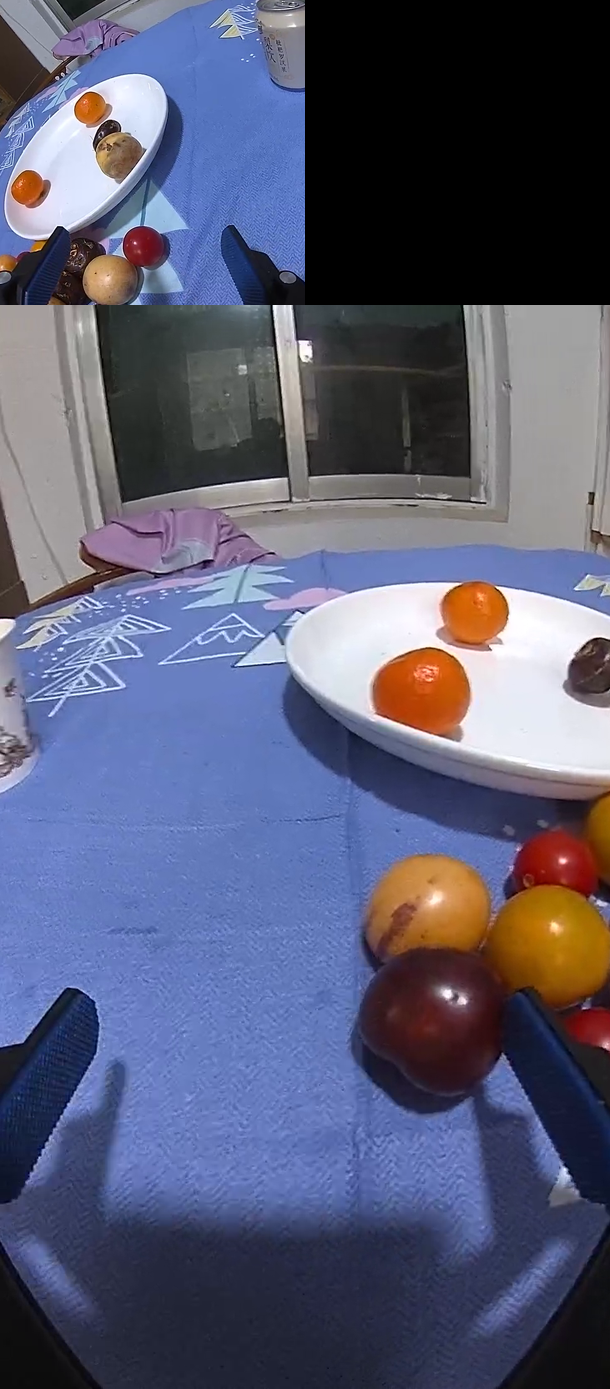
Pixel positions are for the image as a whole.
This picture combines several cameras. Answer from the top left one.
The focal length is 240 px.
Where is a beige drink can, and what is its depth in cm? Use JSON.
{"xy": [291, 41], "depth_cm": 16.5}
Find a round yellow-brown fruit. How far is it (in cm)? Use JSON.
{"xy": [110, 279], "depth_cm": 15.7}
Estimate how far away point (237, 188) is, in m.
0.180
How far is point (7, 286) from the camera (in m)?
0.064
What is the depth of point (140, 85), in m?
0.300
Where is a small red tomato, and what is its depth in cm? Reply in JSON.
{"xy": [143, 246], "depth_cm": 16.3}
